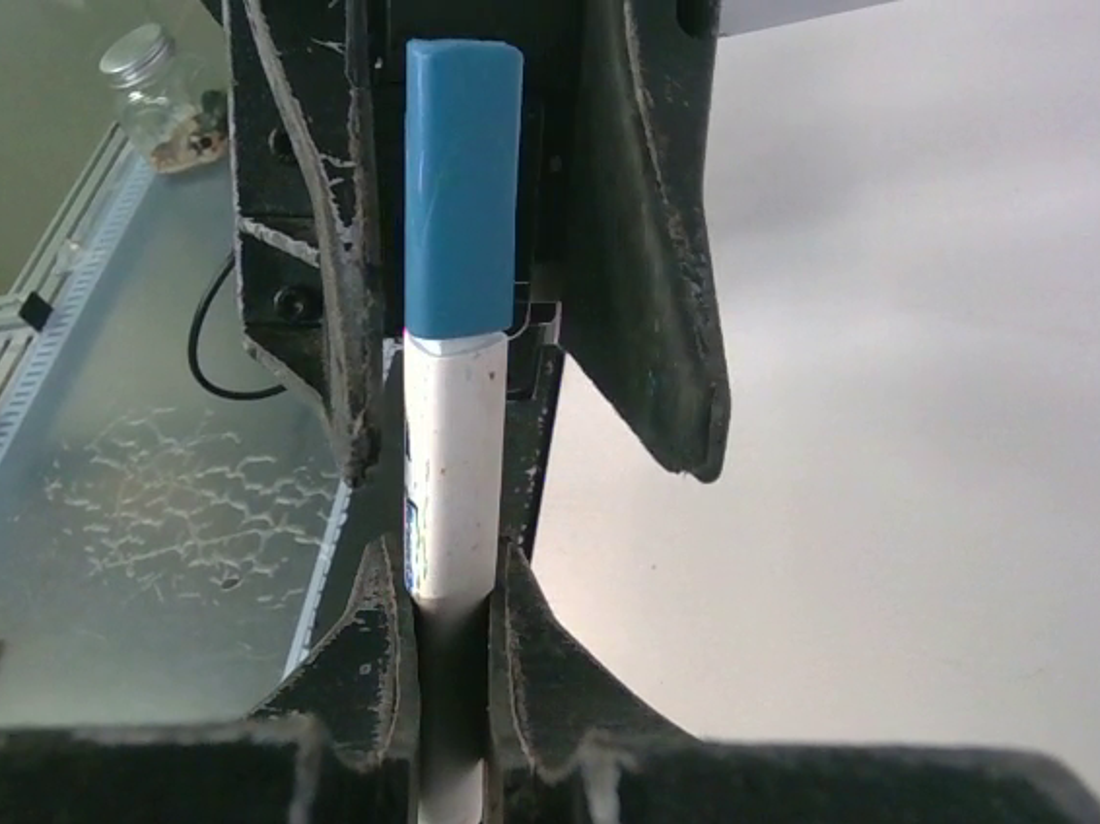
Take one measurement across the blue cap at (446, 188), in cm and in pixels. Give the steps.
Actual size ≈ 1.1 cm
Endpoints: (406, 187), (516, 190)
Apparent size = √((516 - 406)² + (190 - 187)²) = 110 px
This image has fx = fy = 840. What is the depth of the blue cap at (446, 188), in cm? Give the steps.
Distance from the camera = focal length × actual size / apparent size = 840 × 1.1 / 110 = 8.4 cm
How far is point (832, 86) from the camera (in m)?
0.572
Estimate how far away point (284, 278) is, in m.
0.163
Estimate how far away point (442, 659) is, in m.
0.093
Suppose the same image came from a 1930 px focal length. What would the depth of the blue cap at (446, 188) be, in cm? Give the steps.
Distance from the camera = focal length × actual size / apparent size = 1930 × 1.1 / 110 = 19.3 cm
